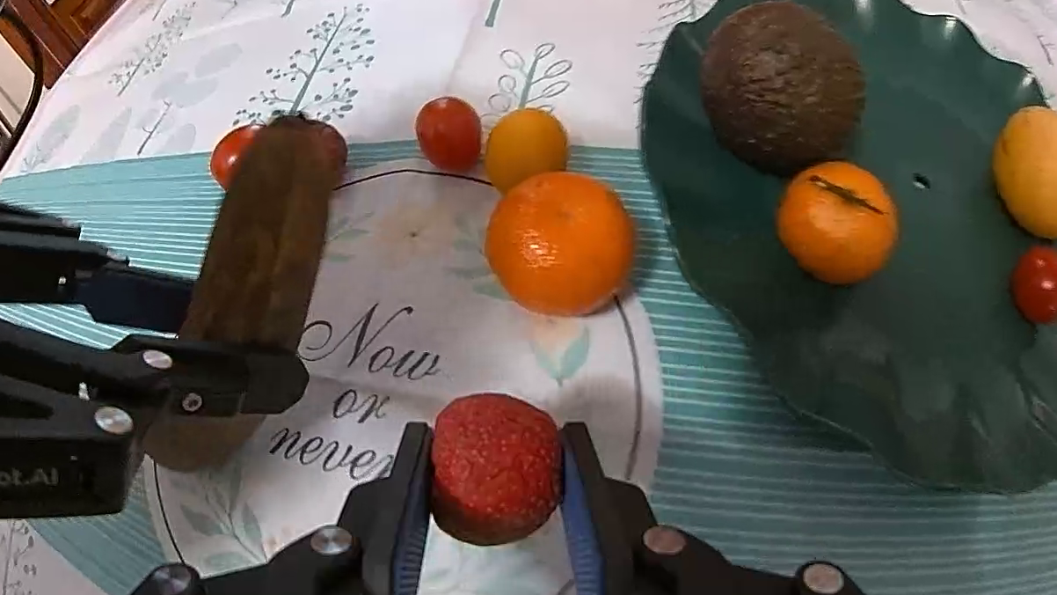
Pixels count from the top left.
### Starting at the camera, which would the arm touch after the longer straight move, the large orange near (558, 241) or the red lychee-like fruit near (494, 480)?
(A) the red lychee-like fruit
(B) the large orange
(B) the large orange

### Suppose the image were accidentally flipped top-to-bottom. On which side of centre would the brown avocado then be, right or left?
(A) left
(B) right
(B) right

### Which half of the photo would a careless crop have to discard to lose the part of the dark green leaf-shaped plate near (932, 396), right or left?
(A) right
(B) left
(A) right

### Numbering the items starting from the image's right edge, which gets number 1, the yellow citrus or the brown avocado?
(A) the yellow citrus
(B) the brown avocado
(B) the brown avocado

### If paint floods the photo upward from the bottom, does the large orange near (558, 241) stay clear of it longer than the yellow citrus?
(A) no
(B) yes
(A) no

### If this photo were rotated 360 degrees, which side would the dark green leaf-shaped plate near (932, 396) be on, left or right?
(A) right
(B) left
(A) right

